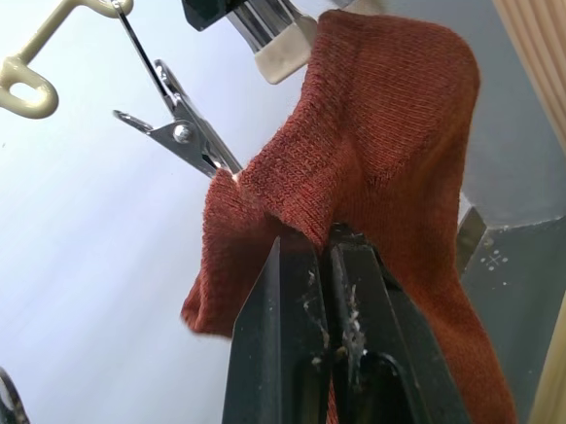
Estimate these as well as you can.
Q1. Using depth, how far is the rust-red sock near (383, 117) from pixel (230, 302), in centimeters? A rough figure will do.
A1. 6

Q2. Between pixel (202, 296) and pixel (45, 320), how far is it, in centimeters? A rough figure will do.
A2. 69

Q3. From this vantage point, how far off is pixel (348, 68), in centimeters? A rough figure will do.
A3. 10

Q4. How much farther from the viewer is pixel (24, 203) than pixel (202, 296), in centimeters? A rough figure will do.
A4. 53

